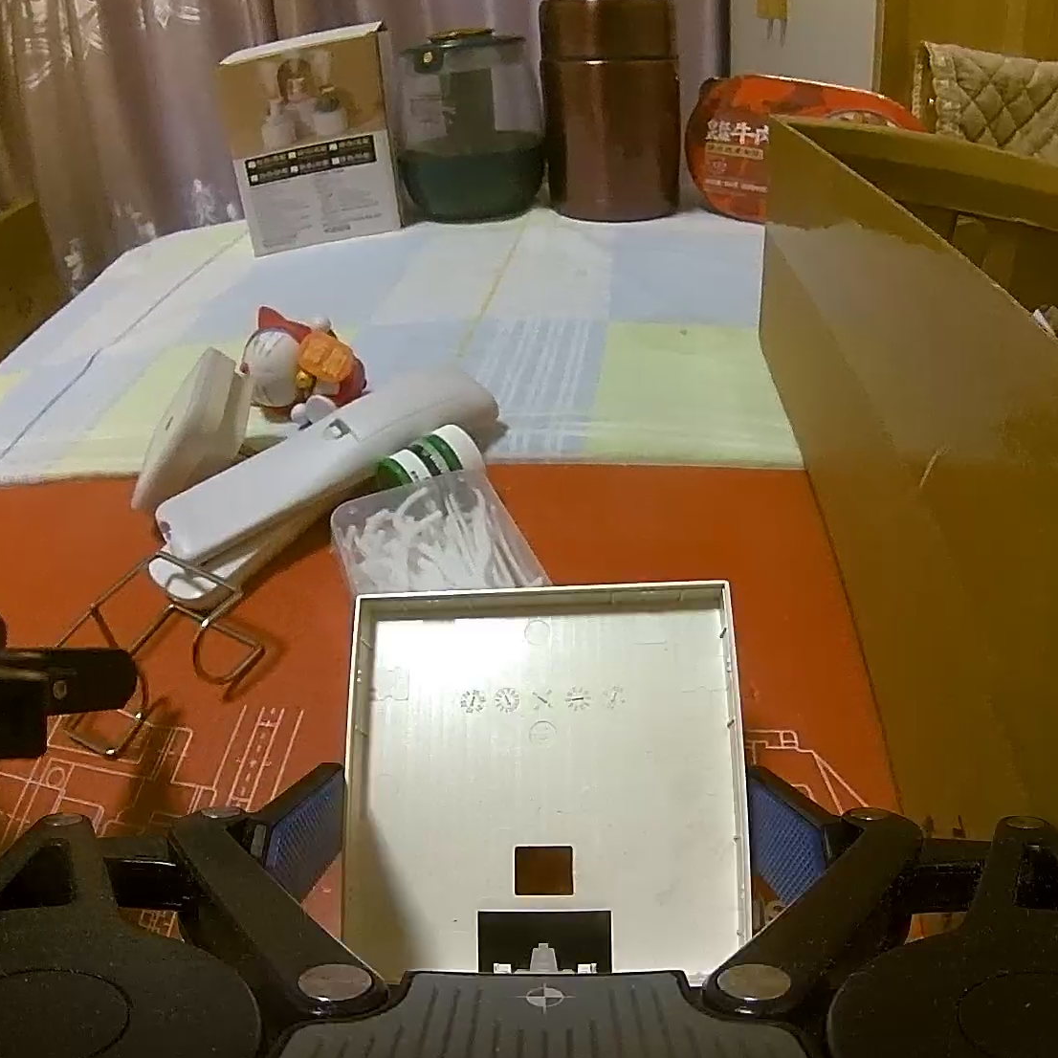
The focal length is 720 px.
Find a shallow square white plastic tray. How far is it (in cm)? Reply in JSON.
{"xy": [580, 717], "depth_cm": 14.2}
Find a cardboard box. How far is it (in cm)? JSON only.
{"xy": [303, 104], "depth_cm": 44.2}
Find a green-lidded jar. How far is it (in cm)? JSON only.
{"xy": [473, 143], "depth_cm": 48.3}
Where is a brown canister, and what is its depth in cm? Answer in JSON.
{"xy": [606, 53], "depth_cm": 42.1}
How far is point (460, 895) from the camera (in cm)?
12.8
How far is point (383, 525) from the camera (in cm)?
23.6
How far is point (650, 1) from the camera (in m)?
0.393
